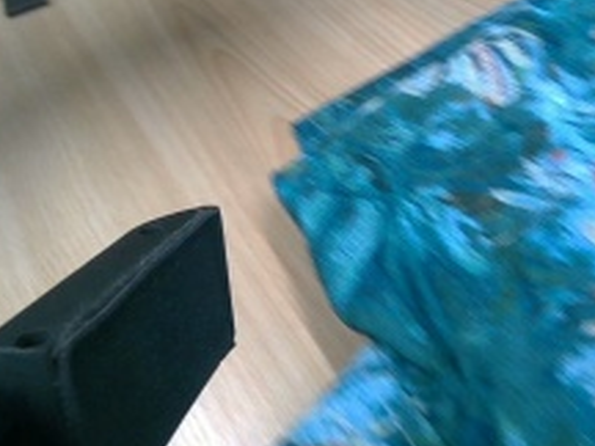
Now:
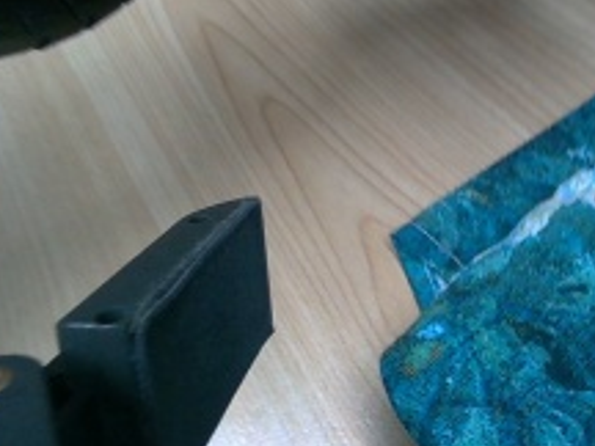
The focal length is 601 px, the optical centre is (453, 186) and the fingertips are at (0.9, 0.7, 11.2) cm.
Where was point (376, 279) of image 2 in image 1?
[279, 150]
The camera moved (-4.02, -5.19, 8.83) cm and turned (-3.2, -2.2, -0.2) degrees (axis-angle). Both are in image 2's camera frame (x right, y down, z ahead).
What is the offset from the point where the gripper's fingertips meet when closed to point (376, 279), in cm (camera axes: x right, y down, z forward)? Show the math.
In image 1: (279, 150)
Lens distortion: small
Corrected for the turn = (279, 150) rotated by (3.2, 2.2, 0.2) degrees = (303, 116)
Disparity in y = 116 - 279 = -163 px
Pixels from centre = 116 - 186 = -70 px
Depth = (focal length · move down - pixels from centre · move ahead) / disparity = (601 · (-5.19) - (-70) · 8.83) / (-163) = (-3119.19 - (-618.1)) / (-163) = -2501.09 / (-163) = 15.3 cm
Right of the camera = (x - centre x) · depth / focal length = (376 - 453) · 15.3 / 601 = -2.0 cm
Down from the camera = (y - centre y) · depth / focal length = (279 - 186) · 15.3 / 601 = 2.4 cm
Offset = (right, down, depth) - fingertips = (-2.0, 2.4, 15.3) - (0.9, 0.7, 11.2) = (-2.9, 1.7, 4.1) cm
If I closed now, would that point be between the fingertips? no
